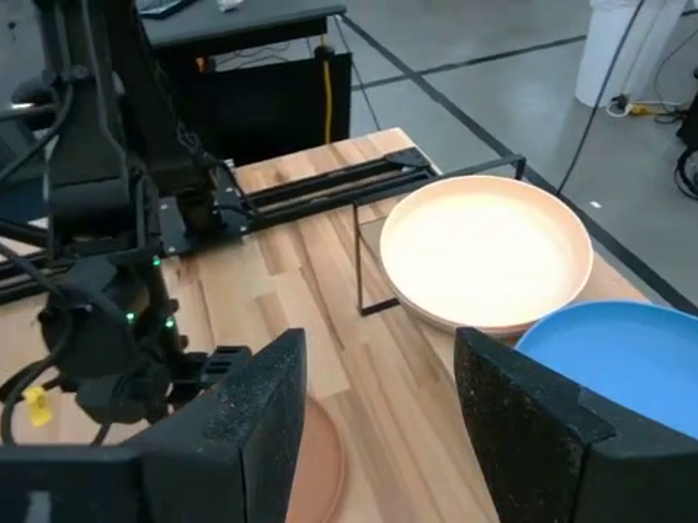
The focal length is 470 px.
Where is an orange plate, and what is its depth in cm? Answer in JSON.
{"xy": [484, 241], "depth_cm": 48.6}
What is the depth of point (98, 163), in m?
0.353
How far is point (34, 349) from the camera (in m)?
0.599
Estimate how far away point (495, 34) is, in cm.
341.9
